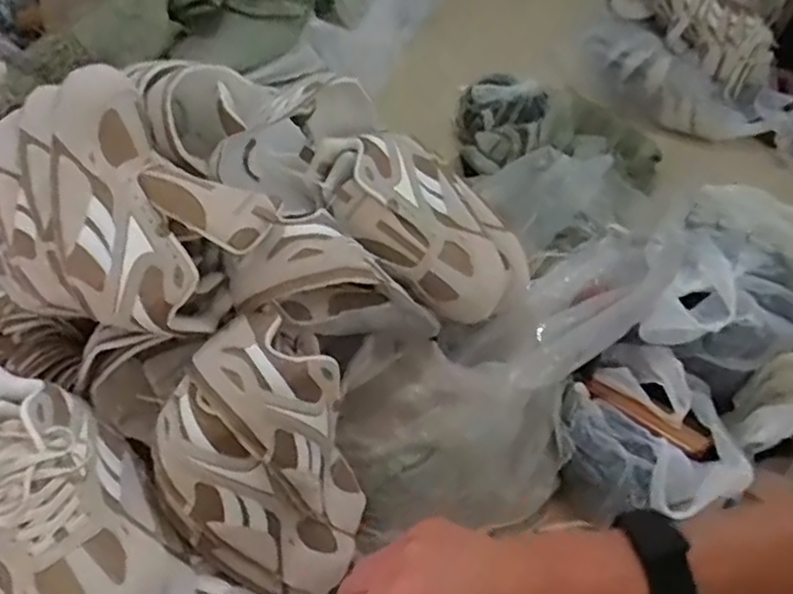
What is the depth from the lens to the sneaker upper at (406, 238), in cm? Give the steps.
Edges: (323, 137), (501, 310)
Physical size across the view: about 29.9 cm
Size in the image = sqrt((501 - 323)^2 + (310 - 137)^2) = 248 px
Focal length: about 640 px
Depth = focal length * physical size / size in the image = 640 * 29.9 / 248 = 77.2 cm
